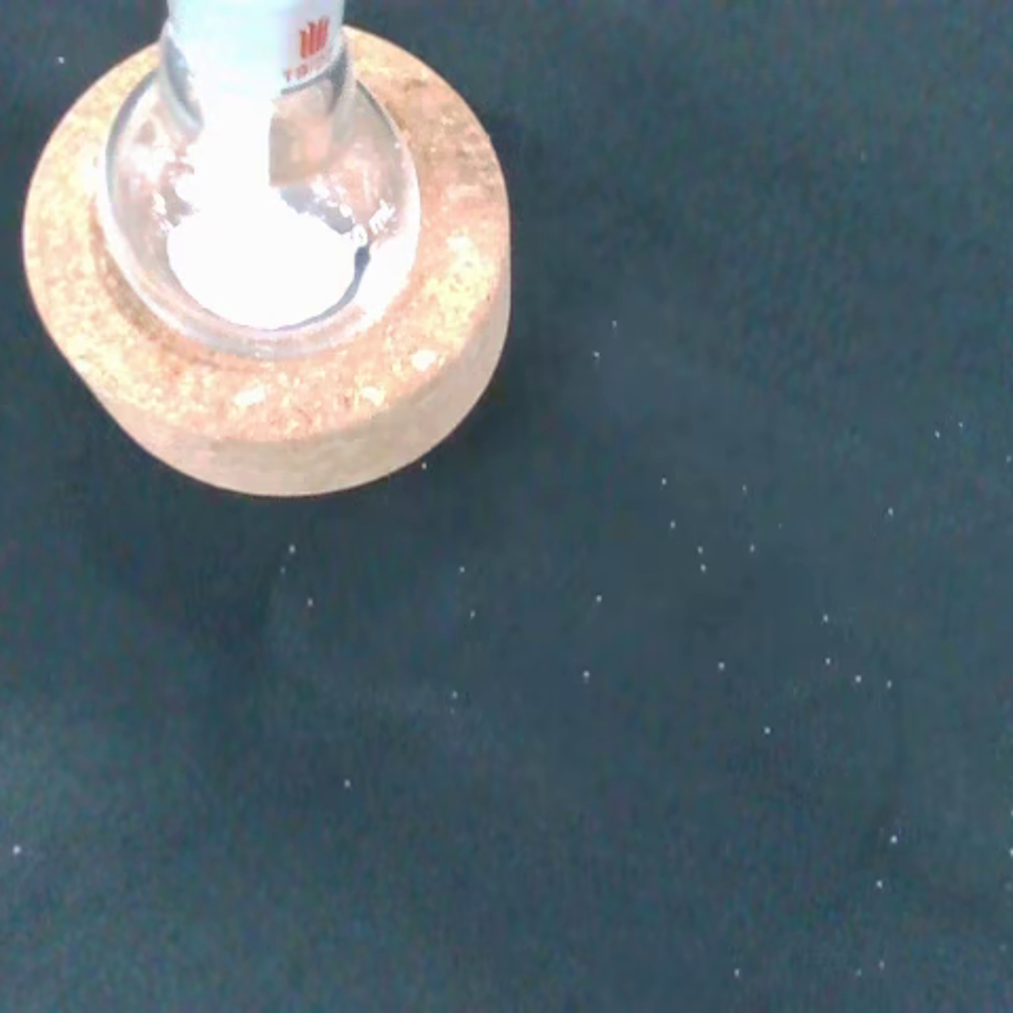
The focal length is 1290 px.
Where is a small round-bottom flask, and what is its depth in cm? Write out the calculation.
Location: (260, 216)
Opposite edges: (104, 179), (414, 179)
Apparent size = 414 - 104 = 310 px
Actual size: about 4.7 cm
Distance = focal length * actual size / apparent size = 1290 * 4.7 / 310 = 19.6 cm
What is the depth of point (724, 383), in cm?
24.0
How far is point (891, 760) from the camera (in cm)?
22.0
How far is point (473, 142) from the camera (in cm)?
21.8
